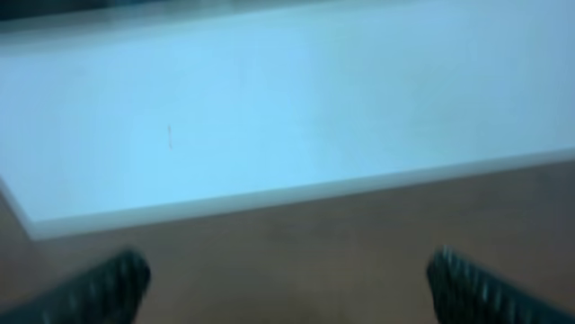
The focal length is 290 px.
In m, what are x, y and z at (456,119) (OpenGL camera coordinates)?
(0.338, 0.086, -0.586)

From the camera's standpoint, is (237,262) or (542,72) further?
(542,72)

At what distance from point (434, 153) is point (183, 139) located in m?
0.511

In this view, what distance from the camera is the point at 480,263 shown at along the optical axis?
16.40 inches

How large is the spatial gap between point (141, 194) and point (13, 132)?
24.2 cm

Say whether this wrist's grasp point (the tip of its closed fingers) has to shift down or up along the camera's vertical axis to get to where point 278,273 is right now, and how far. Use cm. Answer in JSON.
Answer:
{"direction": "down", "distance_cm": 13.6}

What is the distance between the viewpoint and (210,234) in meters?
0.549

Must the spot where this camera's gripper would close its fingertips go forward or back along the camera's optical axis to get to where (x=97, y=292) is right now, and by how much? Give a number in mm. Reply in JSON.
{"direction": "back", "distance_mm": 24}

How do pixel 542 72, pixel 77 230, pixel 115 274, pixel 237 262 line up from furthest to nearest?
pixel 77 230
pixel 542 72
pixel 237 262
pixel 115 274

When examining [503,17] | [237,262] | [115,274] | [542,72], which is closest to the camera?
[115,274]

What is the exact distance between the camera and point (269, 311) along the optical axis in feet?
1.267

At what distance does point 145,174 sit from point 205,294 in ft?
0.921

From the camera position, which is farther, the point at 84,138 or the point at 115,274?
the point at 84,138

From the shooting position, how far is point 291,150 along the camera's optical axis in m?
0.584

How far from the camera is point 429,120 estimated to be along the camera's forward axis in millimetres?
582

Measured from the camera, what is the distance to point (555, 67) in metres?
0.561

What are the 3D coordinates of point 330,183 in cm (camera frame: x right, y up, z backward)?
(8.6, -4.5, -62.0)

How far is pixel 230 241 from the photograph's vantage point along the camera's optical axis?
20.62 inches

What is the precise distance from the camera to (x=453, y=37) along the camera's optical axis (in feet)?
1.713

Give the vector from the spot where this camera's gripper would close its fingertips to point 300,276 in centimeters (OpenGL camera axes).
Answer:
(1.7, -13.7, -33.8)

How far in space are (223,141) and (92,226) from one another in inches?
13.61

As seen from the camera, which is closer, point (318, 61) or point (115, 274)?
point (115, 274)

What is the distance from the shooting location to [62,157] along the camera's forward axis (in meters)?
0.552

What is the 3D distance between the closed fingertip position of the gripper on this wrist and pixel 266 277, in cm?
37.3

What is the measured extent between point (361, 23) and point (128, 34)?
0.391 m

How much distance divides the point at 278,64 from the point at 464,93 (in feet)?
1.203

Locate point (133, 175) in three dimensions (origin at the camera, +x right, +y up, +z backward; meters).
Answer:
(-0.311, -0.026, -0.577)
